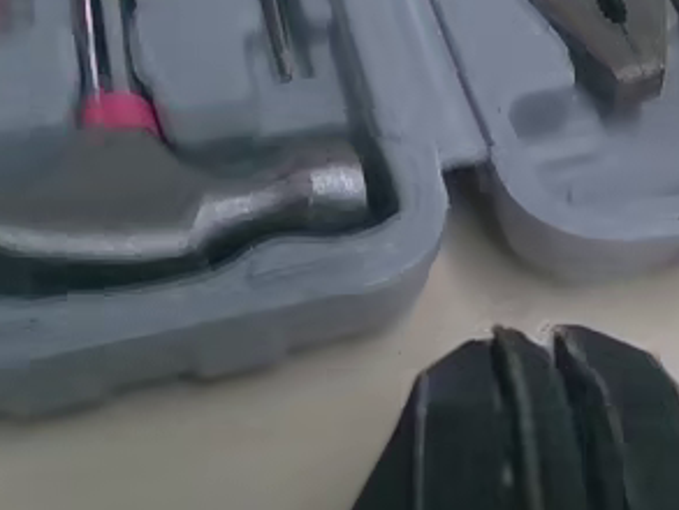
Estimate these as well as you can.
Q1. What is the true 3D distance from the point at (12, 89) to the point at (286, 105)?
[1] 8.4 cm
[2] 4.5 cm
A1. [2] 4.5 cm

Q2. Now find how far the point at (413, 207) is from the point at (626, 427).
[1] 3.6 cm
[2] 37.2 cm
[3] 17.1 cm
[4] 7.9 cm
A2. [4] 7.9 cm

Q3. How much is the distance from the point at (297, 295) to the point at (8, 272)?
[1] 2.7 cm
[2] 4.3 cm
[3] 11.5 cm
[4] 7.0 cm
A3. [2] 4.3 cm

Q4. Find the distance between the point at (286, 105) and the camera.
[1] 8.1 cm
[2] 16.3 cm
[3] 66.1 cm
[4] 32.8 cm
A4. [2] 16.3 cm

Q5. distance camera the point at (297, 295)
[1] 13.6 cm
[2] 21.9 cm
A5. [1] 13.6 cm

